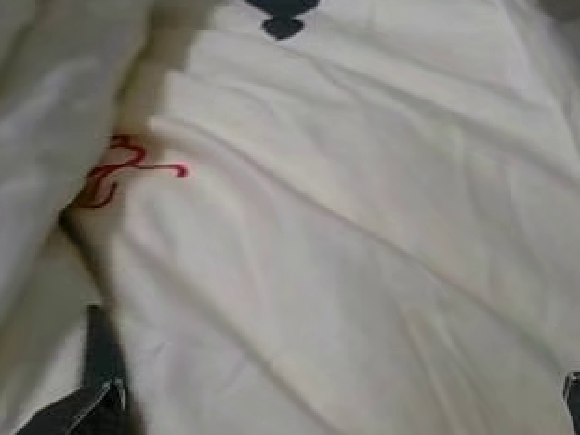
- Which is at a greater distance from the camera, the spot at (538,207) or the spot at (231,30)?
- The spot at (231,30)
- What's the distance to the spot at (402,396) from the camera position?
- ~205 mm
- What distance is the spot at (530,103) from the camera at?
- ~268 mm
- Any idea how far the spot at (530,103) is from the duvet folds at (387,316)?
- ~100 mm
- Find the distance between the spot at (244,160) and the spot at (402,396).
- ~102 mm
